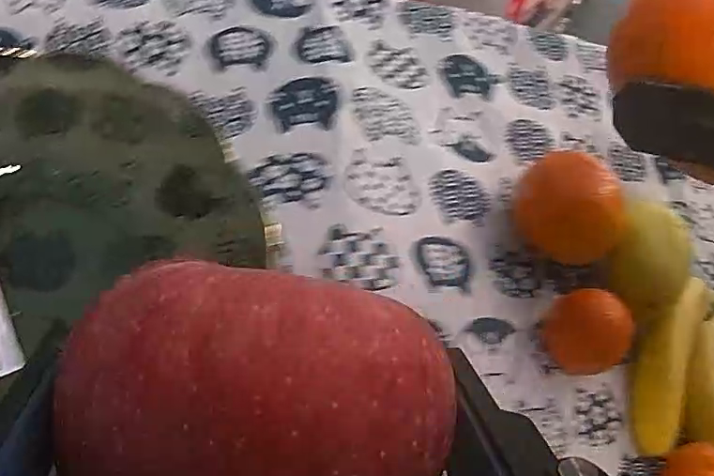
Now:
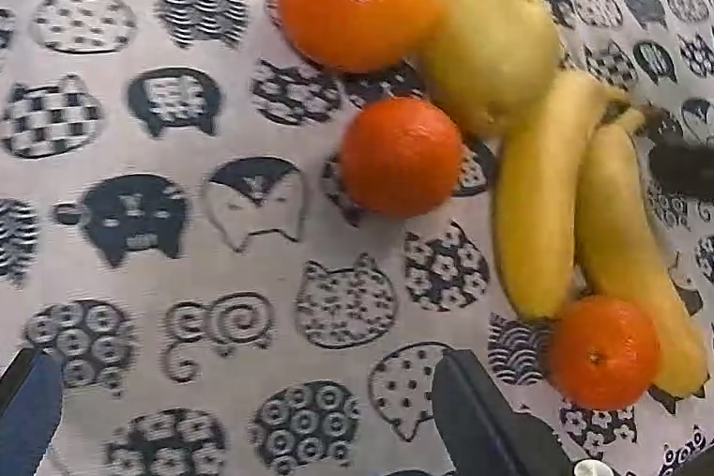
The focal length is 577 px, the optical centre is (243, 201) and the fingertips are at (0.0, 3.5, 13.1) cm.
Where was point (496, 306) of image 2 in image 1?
[626, 446]
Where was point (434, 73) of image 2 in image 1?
[613, 273]
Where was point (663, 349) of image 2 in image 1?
out of view
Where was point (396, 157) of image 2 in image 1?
[594, 331]
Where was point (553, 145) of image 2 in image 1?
[678, 334]
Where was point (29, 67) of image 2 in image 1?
[344, 213]
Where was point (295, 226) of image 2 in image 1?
[512, 372]
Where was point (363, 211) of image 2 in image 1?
[554, 367]
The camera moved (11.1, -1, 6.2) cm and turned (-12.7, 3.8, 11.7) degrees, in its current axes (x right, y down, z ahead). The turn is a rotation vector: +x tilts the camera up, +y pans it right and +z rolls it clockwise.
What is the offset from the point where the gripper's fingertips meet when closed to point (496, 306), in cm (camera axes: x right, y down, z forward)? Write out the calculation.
In image 1: (626, 446)
Lens distortion: too large to triangulate
Depth ~ 22.9 cm
Right of the camera ~ 10.9 cm
Down from the camera ~ 4.5 cm
From the fingertips = (right, down, depth) - fingertips = (10.9, 4.5, 22.9) - (0.0, 3.5, 13.1) = (10.9, 1.0, 9.8) cm
Between the fingers? no
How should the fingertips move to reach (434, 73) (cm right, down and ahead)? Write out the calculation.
In image 1: (613, 273)
Lens distortion: too large to triangulate
Depth ~ 23.2 cm
Right of the camera ~ 8.1 cm
Down from the camera ~ -5.4 cm
From the fingertips = (right, down, depth) - fingertips = (8.1, -5.4, 23.2) - (0.0, 3.5, 13.1) = (8.1, -8.9, 10.1) cm
Between the fingers? no
